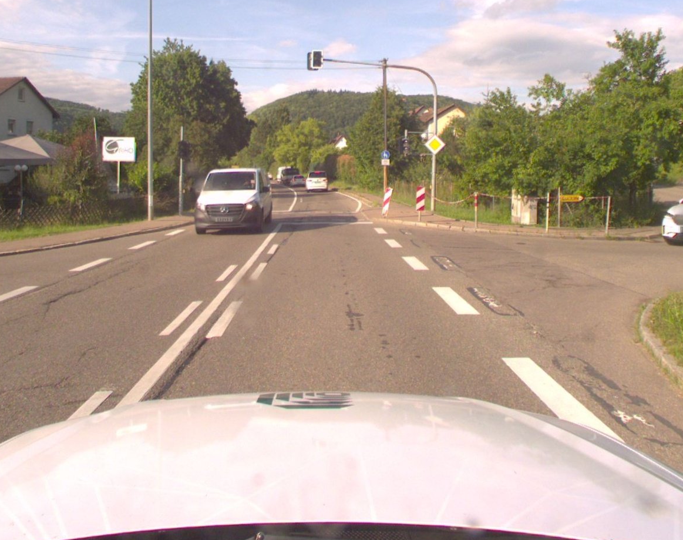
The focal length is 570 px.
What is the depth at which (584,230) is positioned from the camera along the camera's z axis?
1854cm

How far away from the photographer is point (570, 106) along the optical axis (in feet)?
64.3

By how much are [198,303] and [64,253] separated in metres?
6.99

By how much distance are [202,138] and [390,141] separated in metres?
14.2

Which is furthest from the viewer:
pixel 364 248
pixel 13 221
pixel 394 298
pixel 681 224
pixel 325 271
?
pixel 13 221

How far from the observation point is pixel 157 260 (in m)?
11.0

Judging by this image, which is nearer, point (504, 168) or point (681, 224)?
point (681, 224)

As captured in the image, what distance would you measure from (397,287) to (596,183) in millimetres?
13043

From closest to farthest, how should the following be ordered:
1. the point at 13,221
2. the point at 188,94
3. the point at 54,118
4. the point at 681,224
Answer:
1. the point at 681,224
2. the point at 13,221
3. the point at 54,118
4. the point at 188,94

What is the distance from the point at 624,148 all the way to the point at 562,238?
4.30m

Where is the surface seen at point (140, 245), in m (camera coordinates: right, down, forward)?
(-4.94, -0.60, 13.63)

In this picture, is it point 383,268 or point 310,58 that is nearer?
point 383,268

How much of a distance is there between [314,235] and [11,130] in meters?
38.1

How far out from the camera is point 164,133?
1766 inches

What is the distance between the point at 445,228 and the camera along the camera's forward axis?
1721 cm

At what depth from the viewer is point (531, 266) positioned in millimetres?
10349

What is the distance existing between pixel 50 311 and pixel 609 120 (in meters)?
16.9

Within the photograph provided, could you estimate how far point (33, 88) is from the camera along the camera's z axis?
42.7m

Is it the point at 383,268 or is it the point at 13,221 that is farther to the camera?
the point at 13,221

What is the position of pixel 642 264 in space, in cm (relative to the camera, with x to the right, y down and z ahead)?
(542, -16, 1097)

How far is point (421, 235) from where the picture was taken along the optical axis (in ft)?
49.1

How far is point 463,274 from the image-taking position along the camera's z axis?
29.6 feet

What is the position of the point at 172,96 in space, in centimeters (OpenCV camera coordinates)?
(-1827, -1833, 5798)
